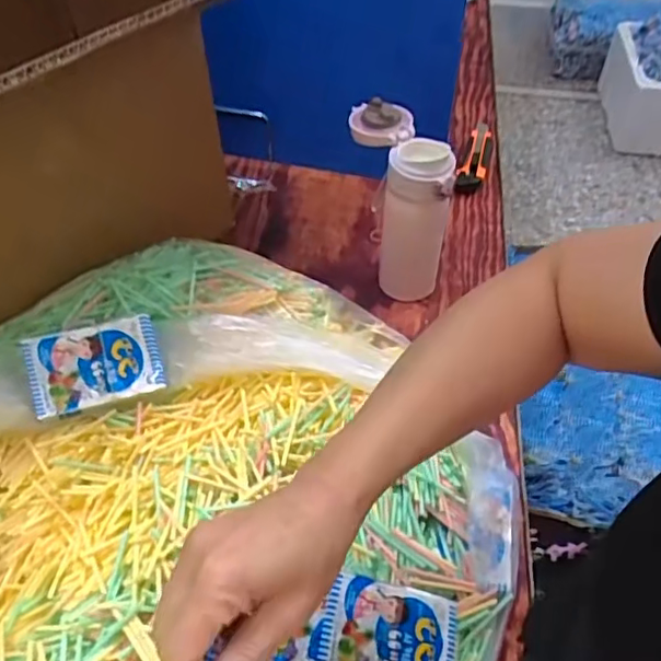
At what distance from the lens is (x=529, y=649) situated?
0.426 meters

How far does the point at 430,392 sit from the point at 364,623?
201 millimetres

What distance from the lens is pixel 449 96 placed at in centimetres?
94.3

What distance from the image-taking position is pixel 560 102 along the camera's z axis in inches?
87.20

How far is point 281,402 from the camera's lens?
549 millimetres

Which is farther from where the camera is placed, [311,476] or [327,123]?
[327,123]

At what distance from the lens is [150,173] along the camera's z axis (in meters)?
0.692

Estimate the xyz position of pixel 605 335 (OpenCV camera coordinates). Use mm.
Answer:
(153, 3, 343)

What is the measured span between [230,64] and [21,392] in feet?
1.528

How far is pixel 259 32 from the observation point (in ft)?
2.372

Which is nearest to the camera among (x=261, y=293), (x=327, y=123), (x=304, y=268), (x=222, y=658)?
(x=222, y=658)

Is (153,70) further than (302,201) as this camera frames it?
No

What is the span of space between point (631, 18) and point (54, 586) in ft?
7.509

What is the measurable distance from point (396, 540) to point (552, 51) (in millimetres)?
2314

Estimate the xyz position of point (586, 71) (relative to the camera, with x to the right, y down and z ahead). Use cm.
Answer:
(91.6, -92.5, 226.4)

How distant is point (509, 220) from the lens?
1.833 metres

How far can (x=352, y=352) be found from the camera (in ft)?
1.838

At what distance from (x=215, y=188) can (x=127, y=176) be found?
120 mm

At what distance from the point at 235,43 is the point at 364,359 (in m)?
0.427

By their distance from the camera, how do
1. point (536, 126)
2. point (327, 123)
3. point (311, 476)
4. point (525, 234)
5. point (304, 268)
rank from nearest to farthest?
point (311, 476) < point (304, 268) < point (327, 123) < point (525, 234) < point (536, 126)

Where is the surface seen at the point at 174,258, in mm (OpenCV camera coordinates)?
(-154, -70, 636)

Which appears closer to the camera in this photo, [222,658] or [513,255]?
[222,658]

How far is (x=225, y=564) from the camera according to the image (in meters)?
0.289
